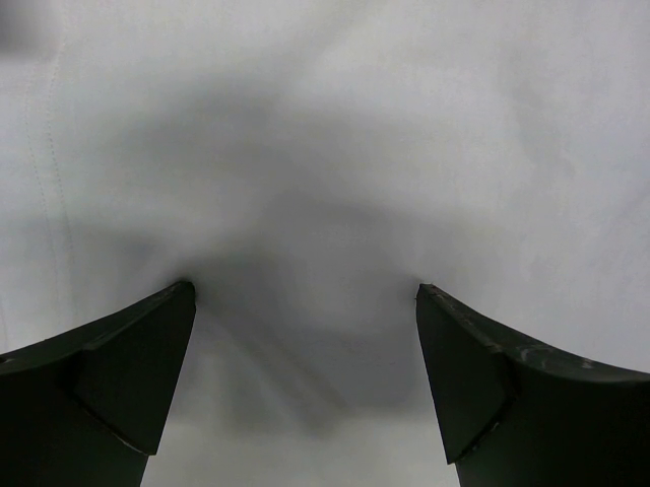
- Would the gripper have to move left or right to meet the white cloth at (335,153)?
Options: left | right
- right
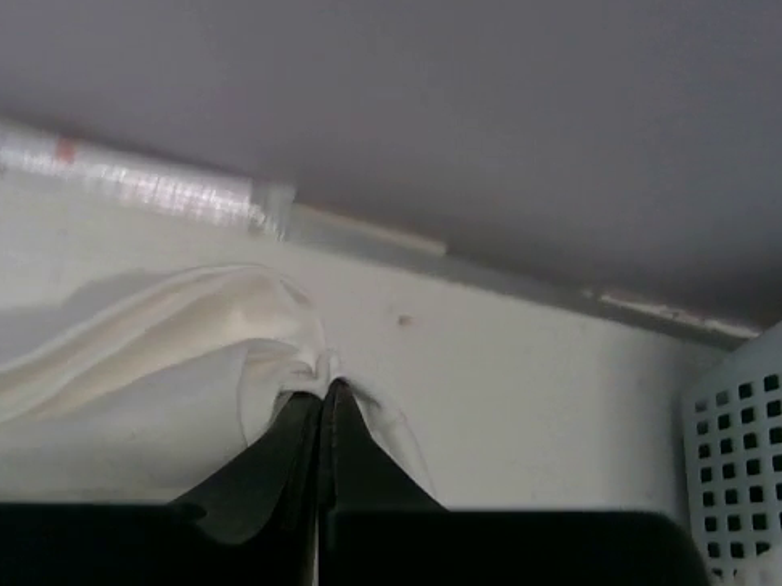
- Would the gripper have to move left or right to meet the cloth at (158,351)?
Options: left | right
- left
